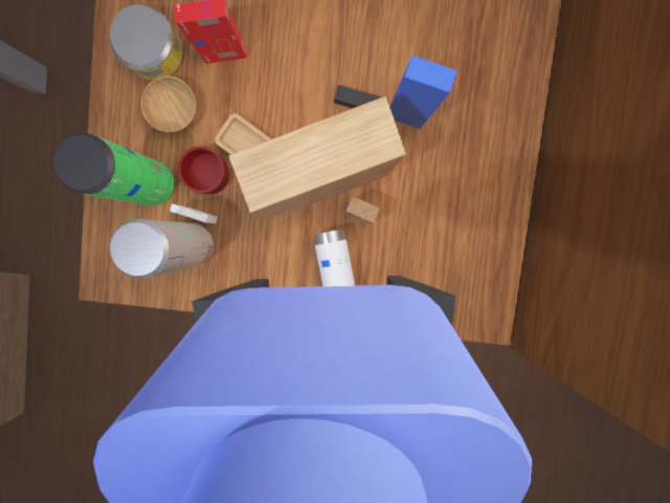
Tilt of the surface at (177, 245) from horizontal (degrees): 90°
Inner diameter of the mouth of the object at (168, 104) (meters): 0.07 meters
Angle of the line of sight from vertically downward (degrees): 3°
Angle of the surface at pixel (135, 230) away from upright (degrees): 90°
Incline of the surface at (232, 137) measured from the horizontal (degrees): 0°
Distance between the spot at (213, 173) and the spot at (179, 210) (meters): 0.07 meters
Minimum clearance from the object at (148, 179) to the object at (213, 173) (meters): 0.02 meters
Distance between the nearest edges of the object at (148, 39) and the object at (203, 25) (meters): 0.03 meters
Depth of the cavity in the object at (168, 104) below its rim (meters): 0.02 meters
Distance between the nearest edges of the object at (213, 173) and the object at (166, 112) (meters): 0.03 meters
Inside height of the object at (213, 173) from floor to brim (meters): 0.02 meters
